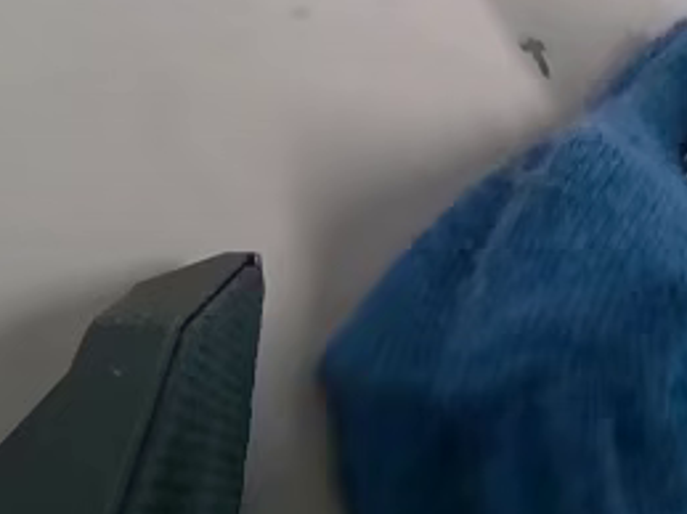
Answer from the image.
### For the spot at [194, 178] and the spot at [327, 62], which is farther from the camera?
spot at [327, 62]

### Looking at this photo, what's the depth of the spot at [216, 258] in millimetres? Just the number.
106

### Along the optical axis, what's the offset from the spot at [232, 361] to the spot at [338, 149] in millimetres? Just the number.
33

### How far off is the spot at [431, 62] from whoever took this picture in millimetres? Just the number.
157

### Find out if the spot at [462, 107] is farther than 200 mm from the camera
no

### distance from the spot at [338, 149] to the spot at [232, 361] in millimetres? Just the number.
42

